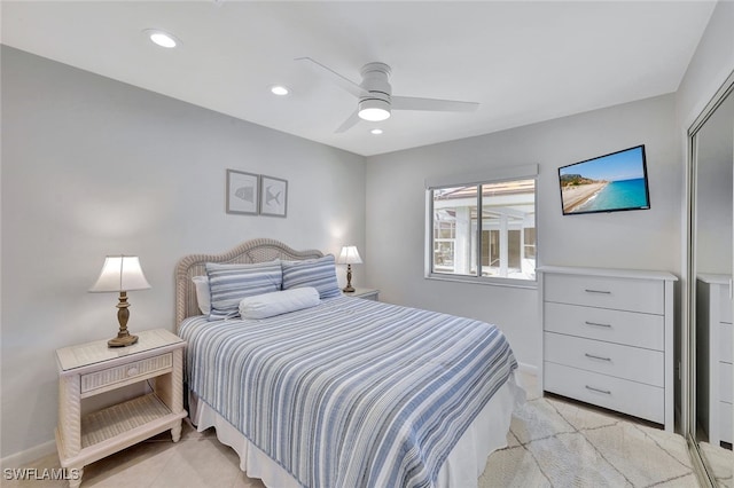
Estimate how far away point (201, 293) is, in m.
2.492
